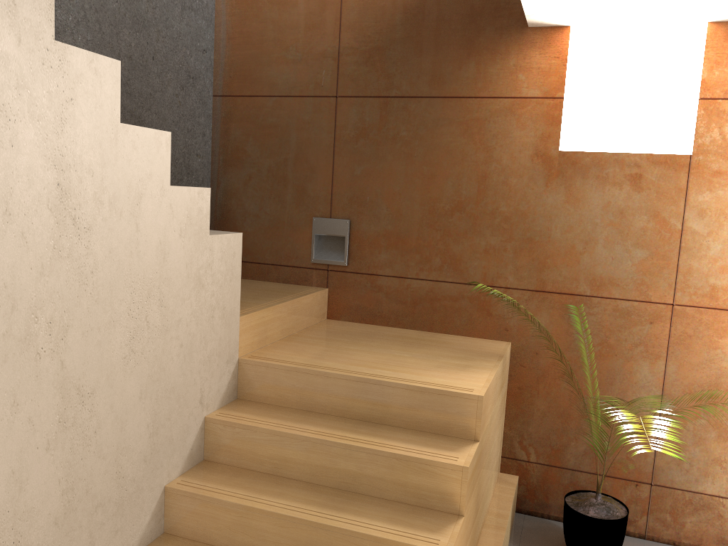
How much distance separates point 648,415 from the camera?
314 centimetres

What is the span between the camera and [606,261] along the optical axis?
313 cm

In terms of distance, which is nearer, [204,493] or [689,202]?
[204,493]

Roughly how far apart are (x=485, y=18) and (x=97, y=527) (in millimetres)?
2821

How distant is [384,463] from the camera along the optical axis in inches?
89.3

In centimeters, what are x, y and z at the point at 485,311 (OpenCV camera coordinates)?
(65, 20, 335)

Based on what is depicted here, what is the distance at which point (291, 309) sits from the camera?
3.18 meters

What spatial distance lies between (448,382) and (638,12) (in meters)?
1.84

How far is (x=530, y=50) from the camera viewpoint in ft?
10.3

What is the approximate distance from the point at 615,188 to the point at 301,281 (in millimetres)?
1763

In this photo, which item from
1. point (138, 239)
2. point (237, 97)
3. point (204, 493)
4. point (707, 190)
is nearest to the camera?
point (138, 239)

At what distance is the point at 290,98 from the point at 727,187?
2.29m

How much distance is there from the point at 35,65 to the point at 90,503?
4.19 ft

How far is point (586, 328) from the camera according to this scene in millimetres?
3191

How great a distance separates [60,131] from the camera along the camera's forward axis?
1684 mm

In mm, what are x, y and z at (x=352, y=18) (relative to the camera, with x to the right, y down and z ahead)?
(-64, -1381, 3426)

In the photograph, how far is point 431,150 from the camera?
3.36 m

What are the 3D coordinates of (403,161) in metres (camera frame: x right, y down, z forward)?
(0.21, -0.61, 3.41)

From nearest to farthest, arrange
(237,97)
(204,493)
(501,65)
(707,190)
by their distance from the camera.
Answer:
(204,493), (707,190), (501,65), (237,97)

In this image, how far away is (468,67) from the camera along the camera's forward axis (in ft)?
10.7

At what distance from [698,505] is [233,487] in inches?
90.4

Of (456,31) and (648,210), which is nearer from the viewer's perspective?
(648,210)
